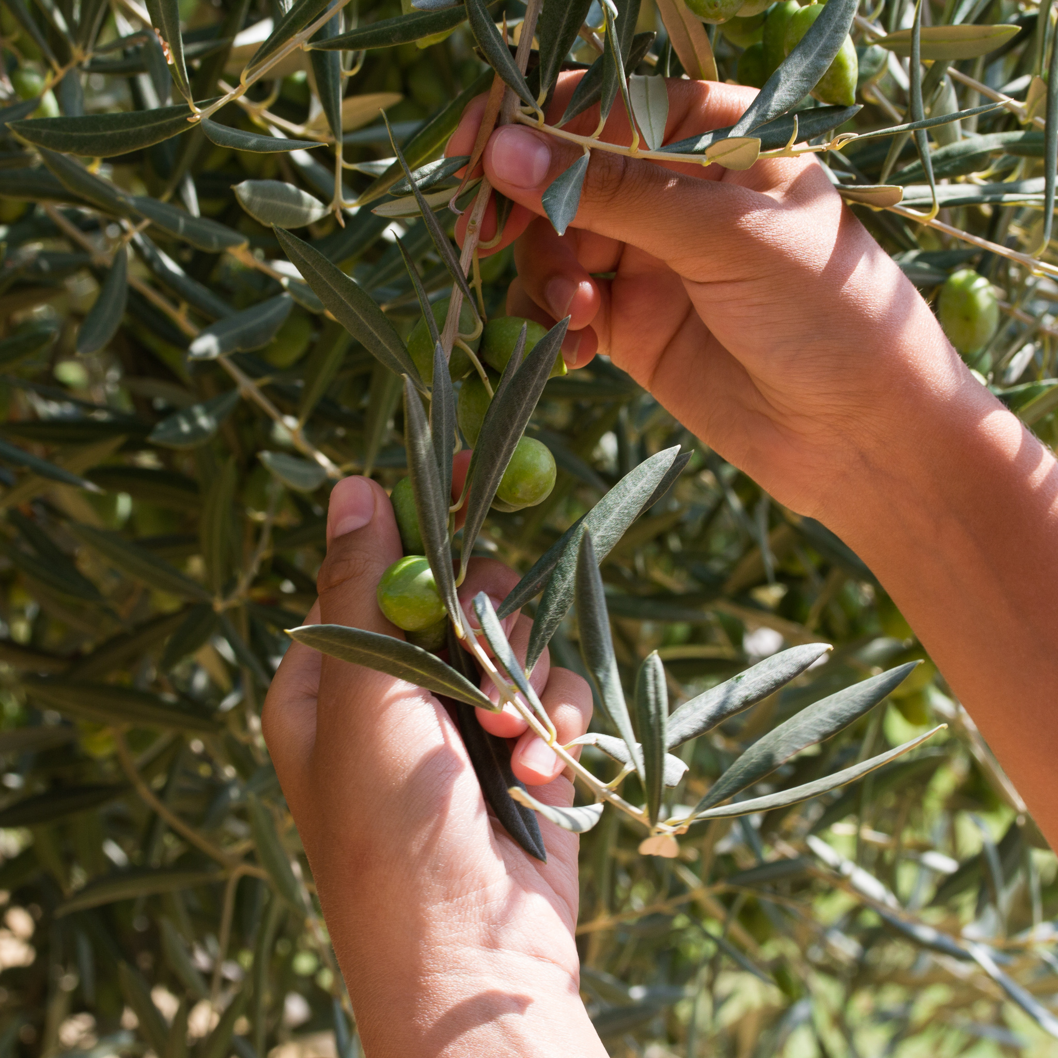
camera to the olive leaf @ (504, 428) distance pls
Around 36.0 cm.

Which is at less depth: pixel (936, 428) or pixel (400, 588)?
That would be pixel (400, 588).

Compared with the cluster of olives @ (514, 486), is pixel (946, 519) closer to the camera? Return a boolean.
false

